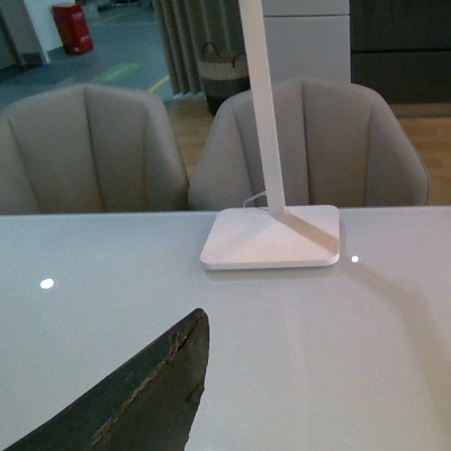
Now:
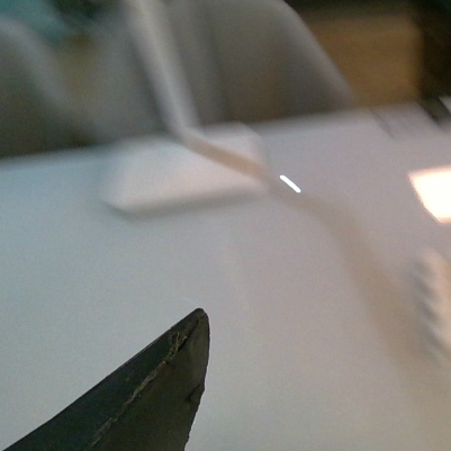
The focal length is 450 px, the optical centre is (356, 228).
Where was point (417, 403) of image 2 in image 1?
out of view
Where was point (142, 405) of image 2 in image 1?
on the gripper
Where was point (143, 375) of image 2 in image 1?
on the gripper
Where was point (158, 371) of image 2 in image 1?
on the gripper
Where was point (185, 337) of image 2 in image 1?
on the gripper
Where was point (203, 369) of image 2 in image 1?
on the gripper
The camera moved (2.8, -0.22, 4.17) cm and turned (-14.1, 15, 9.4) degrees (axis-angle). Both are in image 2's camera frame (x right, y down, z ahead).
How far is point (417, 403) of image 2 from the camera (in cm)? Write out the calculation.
In image 1: out of view, so can't triangulate
Estimated depth ~ 40.4 cm
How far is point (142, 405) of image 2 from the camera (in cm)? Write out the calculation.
In image 1: it moves with the camera, so can't triangulate
Estimated depth ~ 7.3 cm
